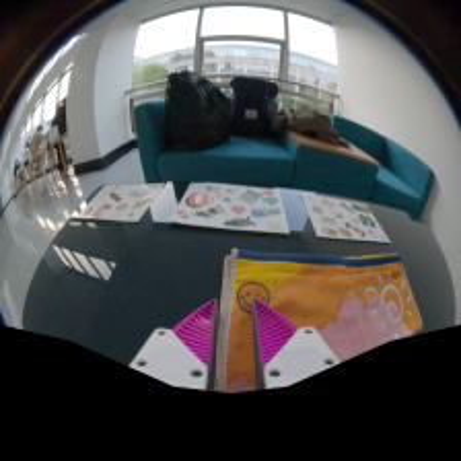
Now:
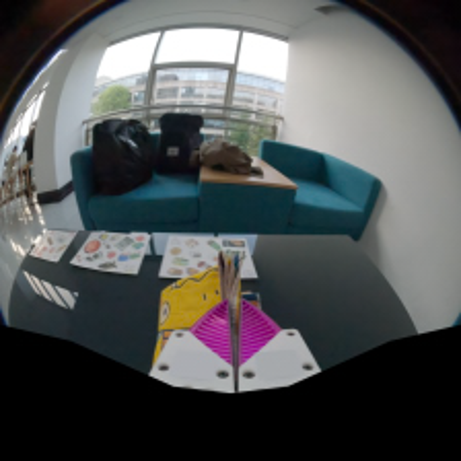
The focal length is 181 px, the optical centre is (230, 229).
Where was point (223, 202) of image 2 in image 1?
[319, 169]
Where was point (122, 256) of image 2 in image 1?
[256, 211]
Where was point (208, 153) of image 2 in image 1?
[300, 118]
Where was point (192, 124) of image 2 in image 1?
[268, 90]
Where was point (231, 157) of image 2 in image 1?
[324, 125]
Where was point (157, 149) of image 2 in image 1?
[232, 111]
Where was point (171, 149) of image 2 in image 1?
[250, 111]
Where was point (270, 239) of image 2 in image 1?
[382, 209]
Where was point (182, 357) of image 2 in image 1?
on the gripper
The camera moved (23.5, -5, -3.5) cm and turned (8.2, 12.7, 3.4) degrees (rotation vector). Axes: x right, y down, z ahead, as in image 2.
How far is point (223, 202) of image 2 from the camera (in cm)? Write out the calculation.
Match in image 1: (319, 169)
Lens distortion: too large to triangulate
Estimated depth ~ 79.7 cm
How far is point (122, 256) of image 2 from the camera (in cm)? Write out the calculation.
Match in image 1: (256, 211)
Lens distortion: too large to triangulate
Estimated depth ~ 37.9 cm
